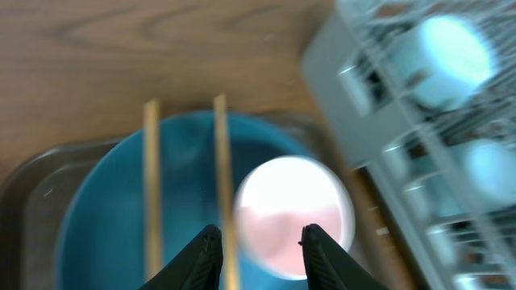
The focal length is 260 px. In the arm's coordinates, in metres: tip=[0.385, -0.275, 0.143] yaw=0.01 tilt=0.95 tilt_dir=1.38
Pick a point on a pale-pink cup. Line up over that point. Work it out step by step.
Pale-pink cup: at (293, 196)
Where the gripper would land: (212, 259)
Gap right in the image ~ 0.040 m
Gap up in the image ~ 0.036 m
Image right, in the arm's axes = (cos(yaw), sin(yaw)) = (cos(0.01), sin(0.01)) = (1.000, 0.010)
Image up, in the arm's axes = (-sin(yaw), cos(yaw)) = (-0.010, 1.000)
Move = gap right * image right + gap up * image up = 0.040 * (1.000, 0.010) + 0.036 * (-0.010, 1.000) = (0.040, 0.036) m
New position = tip + move = (0.385, -0.275) + (0.040, 0.036) = (0.425, -0.239) m
Length of the move = sqrt(0.040**2 + 0.036**2) = 0.054 m
Lined up before the move (within 0.02 m)? 0.054 >= 0.02, so no
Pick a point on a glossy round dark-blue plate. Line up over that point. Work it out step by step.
Glossy round dark-blue plate: at (99, 264)
Where the gripper would land: (212, 259)
Gap right in the image ~ -0.080 m
Gap up in the image ~ -0.006 m
Image right, in the arm's axes = (cos(yaw), sin(yaw)) = (cos(0.01), sin(0.01)) = (1.000, 0.010)
Image up, in the arm's axes = (-sin(yaw), cos(yaw)) = (-0.010, 1.000)
Move = gap right * image right + gap up * image up = -0.080 * (1.000, 0.010) + (-0.006) * (-0.010, 1.000) = (-0.080, -0.007) m
New position = tip + move = (0.385, -0.275) + (-0.080, -0.007) = (0.305, -0.282) m
Length of the move = sqrt((-0.080)**2 + (-0.007)**2) = 0.080 m
Lined up before the move (within 0.02 m)? 0.080 >= 0.02, so no
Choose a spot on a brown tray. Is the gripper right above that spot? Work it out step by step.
Brown tray: at (38, 188)
Where the gripper would land: (212, 259)
Gap right in the image ~ -0.147 m
Gap up in the image ~ 0.049 m
Image right, in the arm's axes = (cos(yaw), sin(yaw)) = (cos(0.01), sin(0.01)) = (1.000, 0.010)
Image up, in the arm's axes = (-sin(yaw), cos(yaw)) = (-0.010, 1.000)
Move = gap right * image right + gap up * image up = -0.147 * (1.000, 0.010) + 0.049 * (-0.010, 1.000) = (-0.147, 0.048) m
New position = tip + move = (0.385, -0.275) + (-0.147, 0.048) = (0.238, -0.227) m
Length of the move = sqrt((-0.147)**2 + 0.048**2) = 0.155 m
Lined up (within 0.02 m)? 0.155 >= 0.02, so no
